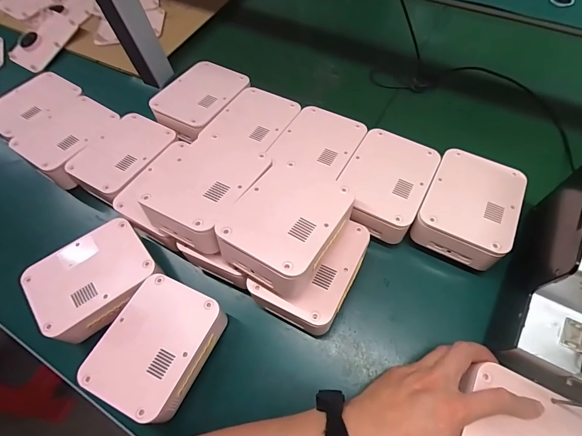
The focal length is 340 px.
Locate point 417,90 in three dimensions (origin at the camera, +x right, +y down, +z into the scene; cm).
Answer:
(20.4, -20.5, 53.1)

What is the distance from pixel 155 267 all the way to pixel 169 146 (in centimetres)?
16.5

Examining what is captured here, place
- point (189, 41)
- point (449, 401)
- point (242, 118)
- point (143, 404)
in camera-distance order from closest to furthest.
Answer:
point (449, 401)
point (143, 404)
point (242, 118)
point (189, 41)

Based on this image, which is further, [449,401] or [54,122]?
[54,122]

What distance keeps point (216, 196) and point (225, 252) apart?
58 mm

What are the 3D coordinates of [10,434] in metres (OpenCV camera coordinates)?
(-0.826, 0.640, 1.042)

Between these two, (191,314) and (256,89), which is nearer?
(191,314)

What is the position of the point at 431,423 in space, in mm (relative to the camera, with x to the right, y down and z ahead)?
(113, 165, 264)

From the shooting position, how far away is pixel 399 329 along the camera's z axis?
374 mm

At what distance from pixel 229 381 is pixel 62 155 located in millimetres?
368

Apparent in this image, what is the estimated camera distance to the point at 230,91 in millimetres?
496

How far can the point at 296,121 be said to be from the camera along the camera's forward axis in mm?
457

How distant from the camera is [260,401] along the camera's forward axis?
383 millimetres

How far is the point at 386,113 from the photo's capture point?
523 mm

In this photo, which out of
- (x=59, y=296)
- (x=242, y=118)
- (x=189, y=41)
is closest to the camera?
(x=59, y=296)

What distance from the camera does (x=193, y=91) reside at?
495mm

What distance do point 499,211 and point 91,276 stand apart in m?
0.468

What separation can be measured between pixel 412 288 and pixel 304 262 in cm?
16.9

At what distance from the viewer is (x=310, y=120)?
457 mm

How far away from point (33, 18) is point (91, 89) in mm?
297

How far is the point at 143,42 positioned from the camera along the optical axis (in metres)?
0.521

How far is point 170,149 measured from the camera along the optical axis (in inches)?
18.01

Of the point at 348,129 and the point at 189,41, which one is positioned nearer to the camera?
the point at 348,129
